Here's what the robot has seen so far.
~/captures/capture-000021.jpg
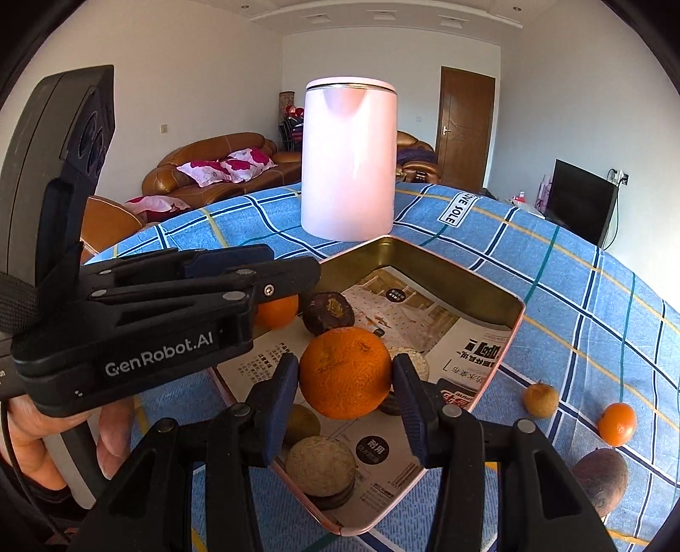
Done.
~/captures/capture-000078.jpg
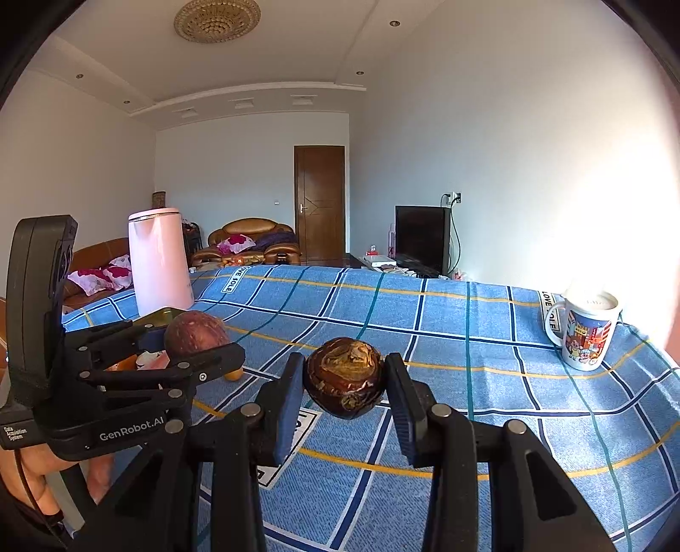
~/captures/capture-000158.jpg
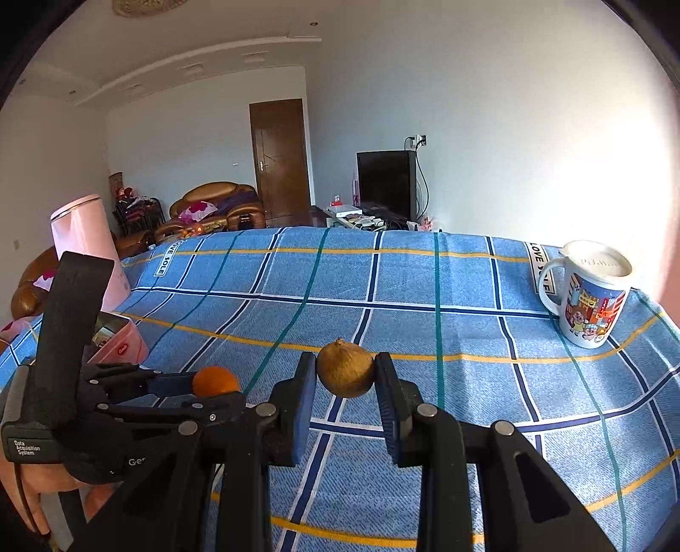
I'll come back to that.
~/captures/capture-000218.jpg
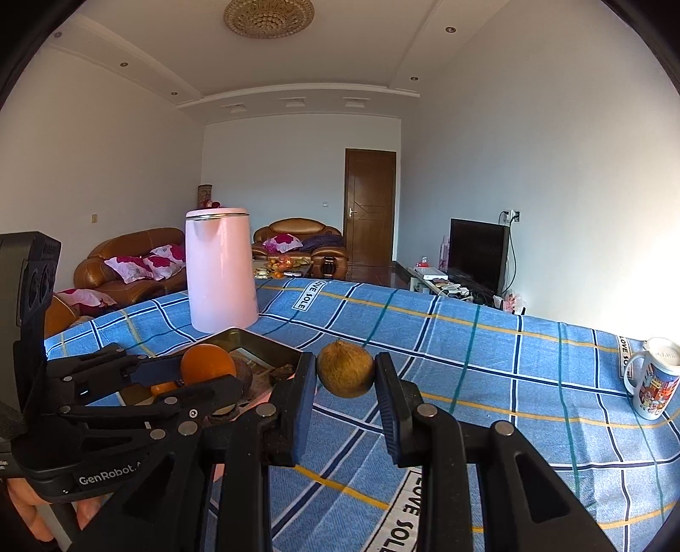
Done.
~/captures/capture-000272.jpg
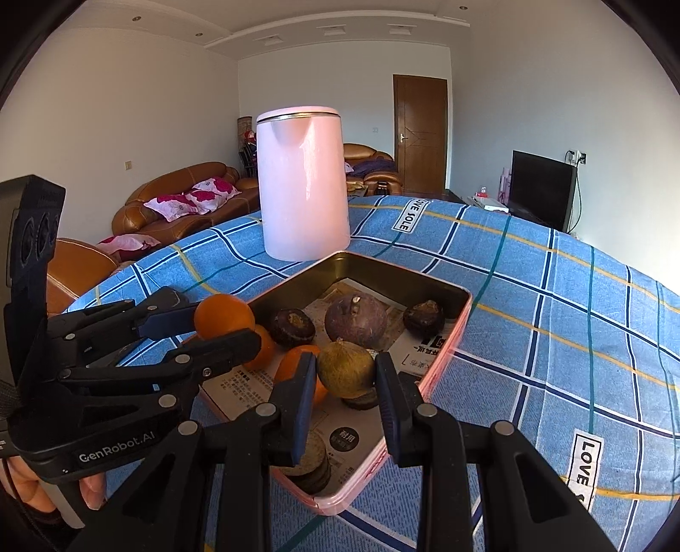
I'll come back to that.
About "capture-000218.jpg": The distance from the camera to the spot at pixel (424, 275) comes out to 215.5 centimetres.
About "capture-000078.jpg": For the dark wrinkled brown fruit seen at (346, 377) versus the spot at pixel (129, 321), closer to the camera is the dark wrinkled brown fruit seen at (346, 377).
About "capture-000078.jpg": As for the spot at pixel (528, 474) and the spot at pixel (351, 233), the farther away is the spot at pixel (351, 233).
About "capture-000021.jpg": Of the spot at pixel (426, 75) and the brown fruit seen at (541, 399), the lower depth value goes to the brown fruit seen at (541, 399).
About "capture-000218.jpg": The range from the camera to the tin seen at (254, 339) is 33.8 centimetres.
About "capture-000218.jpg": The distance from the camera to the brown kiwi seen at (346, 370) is 10.7 centimetres.
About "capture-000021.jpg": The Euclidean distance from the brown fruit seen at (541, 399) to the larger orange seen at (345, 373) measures 14.3 centimetres.
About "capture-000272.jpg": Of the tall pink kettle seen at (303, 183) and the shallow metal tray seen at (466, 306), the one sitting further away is the tall pink kettle.
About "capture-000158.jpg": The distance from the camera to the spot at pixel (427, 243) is 32.9 centimetres.
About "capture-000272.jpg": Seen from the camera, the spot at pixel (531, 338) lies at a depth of 21.0 centimetres.
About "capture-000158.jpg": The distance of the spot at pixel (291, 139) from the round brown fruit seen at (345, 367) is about 456.8 centimetres.
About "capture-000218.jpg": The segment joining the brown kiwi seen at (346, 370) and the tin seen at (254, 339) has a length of 26.3 centimetres.
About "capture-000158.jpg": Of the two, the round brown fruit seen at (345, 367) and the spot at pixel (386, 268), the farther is the spot at pixel (386, 268).
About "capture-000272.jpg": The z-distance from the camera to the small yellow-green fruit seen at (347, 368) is 10.7 centimetres.
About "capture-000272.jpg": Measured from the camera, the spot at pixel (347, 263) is 28.9 centimetres away.
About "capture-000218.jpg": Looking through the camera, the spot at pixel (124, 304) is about 141.9 centimetres away.
